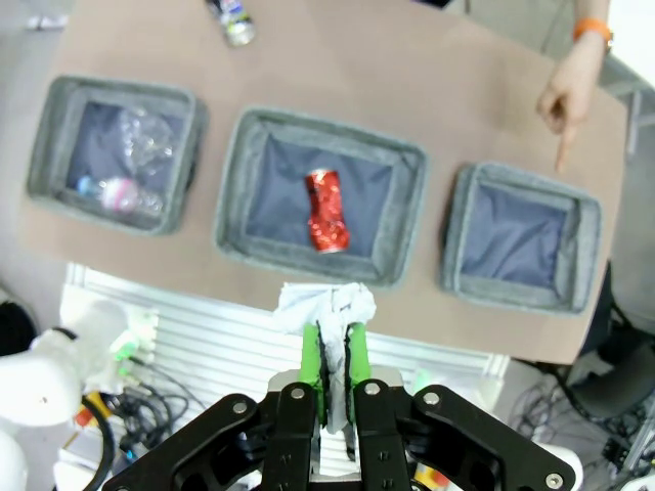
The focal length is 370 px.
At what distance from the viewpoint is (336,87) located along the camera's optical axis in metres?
0.57

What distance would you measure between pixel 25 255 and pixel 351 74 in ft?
5.68

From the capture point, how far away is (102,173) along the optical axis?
556mm

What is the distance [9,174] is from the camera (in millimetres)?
1341

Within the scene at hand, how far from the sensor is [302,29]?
0.55 meters

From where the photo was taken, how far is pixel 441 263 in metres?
0.62

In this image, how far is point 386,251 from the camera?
0.59 m

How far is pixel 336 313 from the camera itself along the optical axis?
14.4cm

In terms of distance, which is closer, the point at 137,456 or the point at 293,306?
the point at 293,306

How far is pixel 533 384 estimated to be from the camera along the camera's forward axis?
163.4 cm

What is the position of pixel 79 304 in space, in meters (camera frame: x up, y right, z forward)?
(-0.114, -0.559, 0.719)

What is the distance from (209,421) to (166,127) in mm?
538

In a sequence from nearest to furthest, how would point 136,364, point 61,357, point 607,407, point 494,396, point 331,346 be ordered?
point 331,346 < point 61,357 < point 136,364 < point 494,396 < point 607,407

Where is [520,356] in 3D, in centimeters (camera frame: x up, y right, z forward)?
(-20.4, 38.9, 66.0)

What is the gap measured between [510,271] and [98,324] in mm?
803

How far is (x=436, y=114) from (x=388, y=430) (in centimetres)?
59.9

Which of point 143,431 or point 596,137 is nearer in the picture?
point 596,137

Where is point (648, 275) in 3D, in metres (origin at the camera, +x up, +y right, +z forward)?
(-0.128, 1.930, 1.631)

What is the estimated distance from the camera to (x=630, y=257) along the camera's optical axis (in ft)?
5.27

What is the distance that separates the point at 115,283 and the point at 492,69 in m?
0.88

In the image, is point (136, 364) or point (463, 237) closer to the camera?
point (463, 237)

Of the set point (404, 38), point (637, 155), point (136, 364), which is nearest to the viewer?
point (404, 38)

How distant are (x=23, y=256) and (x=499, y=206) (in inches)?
76.37
